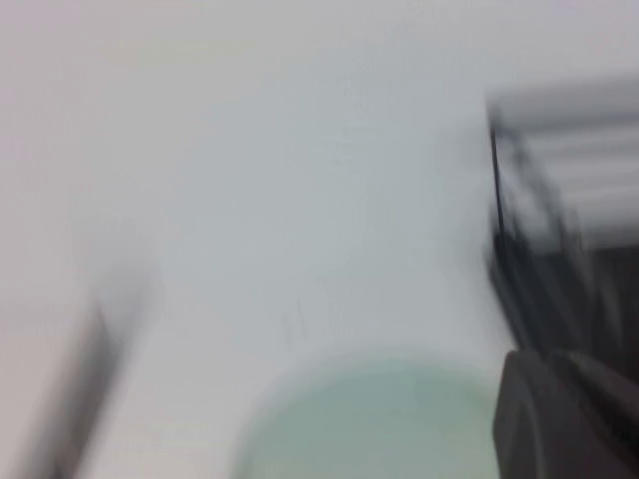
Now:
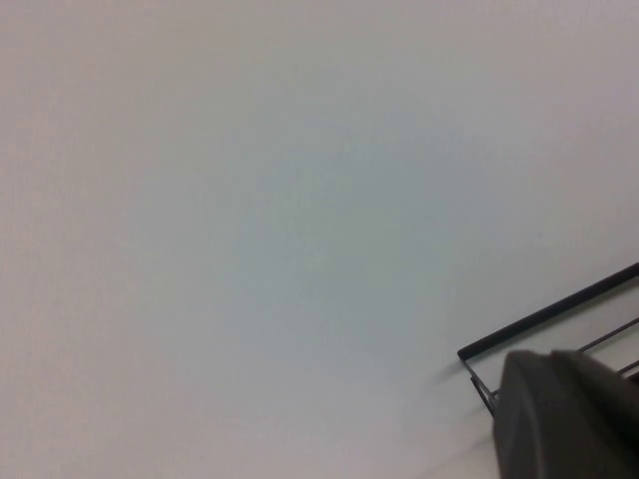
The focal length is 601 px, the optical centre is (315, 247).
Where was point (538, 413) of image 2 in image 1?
on the gripper
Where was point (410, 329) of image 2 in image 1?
[448, 142]
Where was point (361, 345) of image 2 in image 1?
[396, 138]
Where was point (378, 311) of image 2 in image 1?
[425, 110]
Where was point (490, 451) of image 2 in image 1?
[474, 300]
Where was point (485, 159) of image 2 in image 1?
out of view
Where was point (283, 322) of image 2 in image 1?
[331, 83]
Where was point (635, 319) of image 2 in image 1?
out of view
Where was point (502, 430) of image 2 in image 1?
on the gripper
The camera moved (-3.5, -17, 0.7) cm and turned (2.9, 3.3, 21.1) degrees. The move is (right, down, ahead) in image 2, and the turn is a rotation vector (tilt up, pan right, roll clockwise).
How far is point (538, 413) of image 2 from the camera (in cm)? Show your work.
In image 1: it moves with the camera, so can't triangulate
Estimated depth ≈ 8.7 cm
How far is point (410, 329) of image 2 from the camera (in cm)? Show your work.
In image 1: (448, 142)
Lens distortion: small
Corrected for the turn = (448, 142) rotated by (-2.9, -3.3, -21.1) degrees = (372, 140)
Parallax in y = 140 - 329 = -189 px
Pixels from centre = 140 - 247 = -107 px
Depth = (focal length · move down - pixels from centre · move ahead) / parallax = (601 · (-17) - (-107) · 0.7) / (-189) = (-10217 - (-74.9)) / (-189) = -10142.1 / (-189) = 53.7 cm
